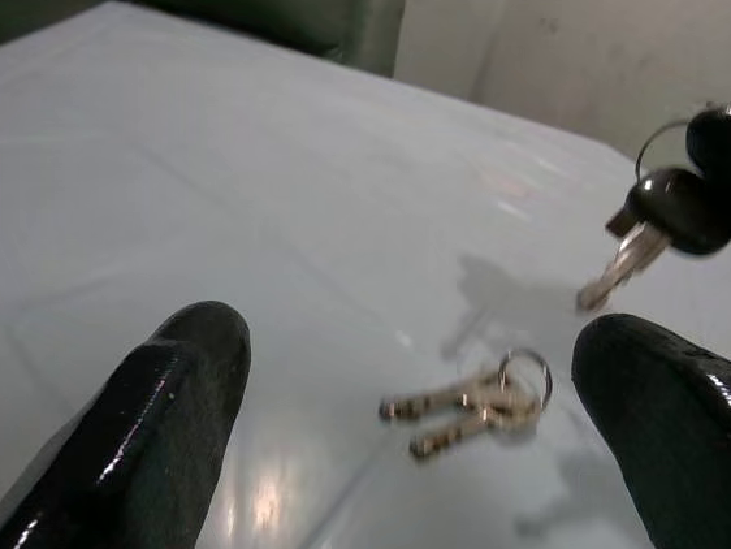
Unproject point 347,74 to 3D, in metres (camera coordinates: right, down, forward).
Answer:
(-0.023, -0.265, 0.707)

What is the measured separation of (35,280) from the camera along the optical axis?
176mm

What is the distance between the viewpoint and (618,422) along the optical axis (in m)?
0.088

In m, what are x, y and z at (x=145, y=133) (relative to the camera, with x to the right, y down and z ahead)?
(-0.131, -0.084, 0.318)

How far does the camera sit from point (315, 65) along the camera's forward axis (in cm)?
69.8

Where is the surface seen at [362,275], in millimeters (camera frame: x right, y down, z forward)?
(-1, 0, 243)

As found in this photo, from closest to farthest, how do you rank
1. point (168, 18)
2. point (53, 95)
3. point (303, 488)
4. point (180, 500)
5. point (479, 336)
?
1. point (180, 500)
2. point (303, 488)
3. point (479, 336)
4. point (53, 95)
5. point (168, 18)

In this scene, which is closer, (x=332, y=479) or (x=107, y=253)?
(x=332, y=479)

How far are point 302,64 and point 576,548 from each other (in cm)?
66.0

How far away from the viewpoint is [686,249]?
180mm

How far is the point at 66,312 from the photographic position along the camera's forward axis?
16.7 cm

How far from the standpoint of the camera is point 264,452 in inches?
5.59

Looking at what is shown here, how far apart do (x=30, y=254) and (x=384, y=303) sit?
133 millimetres

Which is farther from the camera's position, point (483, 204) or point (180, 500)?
point (483, 204)

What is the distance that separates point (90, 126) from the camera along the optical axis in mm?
301

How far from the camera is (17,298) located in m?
0.166

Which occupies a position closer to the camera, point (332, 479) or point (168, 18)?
point (332, 479)

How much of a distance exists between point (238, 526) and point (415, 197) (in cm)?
27.3

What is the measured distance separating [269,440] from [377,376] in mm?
49

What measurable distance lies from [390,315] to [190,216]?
0.341 feet

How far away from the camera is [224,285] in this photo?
8.02 inches

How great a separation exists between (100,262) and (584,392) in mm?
170

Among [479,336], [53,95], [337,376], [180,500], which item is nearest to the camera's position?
[180,500]
